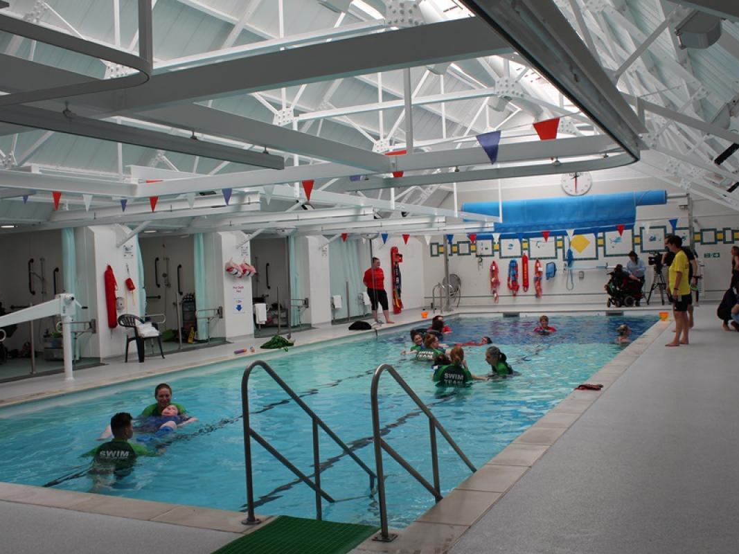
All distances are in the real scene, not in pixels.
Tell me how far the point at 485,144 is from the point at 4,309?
12.2 meters

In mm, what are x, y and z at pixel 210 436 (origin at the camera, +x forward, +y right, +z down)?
(7657, -1696, 1708)

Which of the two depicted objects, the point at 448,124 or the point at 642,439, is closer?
the point at 642,439

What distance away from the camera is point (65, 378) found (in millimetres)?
10622

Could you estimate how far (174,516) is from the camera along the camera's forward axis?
3973 millimetres

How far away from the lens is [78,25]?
9.30 m

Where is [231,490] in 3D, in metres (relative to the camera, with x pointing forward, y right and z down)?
(5.92, -1.14, 1.77)

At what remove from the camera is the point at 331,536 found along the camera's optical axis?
11.6 feet

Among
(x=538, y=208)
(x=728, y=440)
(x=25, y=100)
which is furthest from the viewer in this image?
(x=538, y=208)

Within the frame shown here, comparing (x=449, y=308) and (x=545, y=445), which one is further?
(x=449, y=308)

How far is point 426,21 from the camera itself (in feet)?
28.6

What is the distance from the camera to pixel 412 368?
38.0 ft

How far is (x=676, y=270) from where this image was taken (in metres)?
9.75

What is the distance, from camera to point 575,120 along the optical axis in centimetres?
1437

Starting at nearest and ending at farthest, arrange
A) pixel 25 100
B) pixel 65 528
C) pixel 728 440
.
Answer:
pixel 25 100 → pixel 65 528 → pixel 728 440

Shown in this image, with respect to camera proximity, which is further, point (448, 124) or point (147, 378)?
point (448, 124)

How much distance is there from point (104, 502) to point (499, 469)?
2.46 meters

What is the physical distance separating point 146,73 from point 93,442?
5.74m

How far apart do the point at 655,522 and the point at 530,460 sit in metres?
1.35

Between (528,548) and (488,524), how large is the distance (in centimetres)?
36

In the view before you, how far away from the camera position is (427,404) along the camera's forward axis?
348 inches

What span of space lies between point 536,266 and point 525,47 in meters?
21.1

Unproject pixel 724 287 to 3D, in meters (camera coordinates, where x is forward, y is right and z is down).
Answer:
(20.81, 10.45, 0.30)
